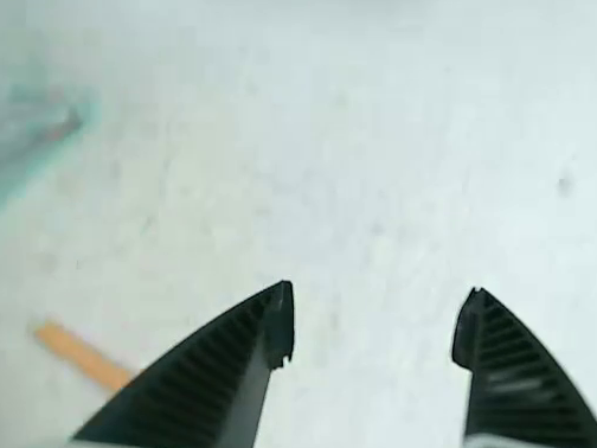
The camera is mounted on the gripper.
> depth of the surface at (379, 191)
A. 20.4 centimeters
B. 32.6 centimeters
B
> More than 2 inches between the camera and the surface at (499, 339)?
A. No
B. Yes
B
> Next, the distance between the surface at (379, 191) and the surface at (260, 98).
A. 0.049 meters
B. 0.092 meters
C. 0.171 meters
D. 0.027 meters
B
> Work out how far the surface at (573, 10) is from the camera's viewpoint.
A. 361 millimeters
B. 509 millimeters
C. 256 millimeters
A
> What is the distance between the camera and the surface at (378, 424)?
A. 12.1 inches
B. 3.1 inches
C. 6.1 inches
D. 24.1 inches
A
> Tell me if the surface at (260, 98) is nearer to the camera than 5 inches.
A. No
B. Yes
A
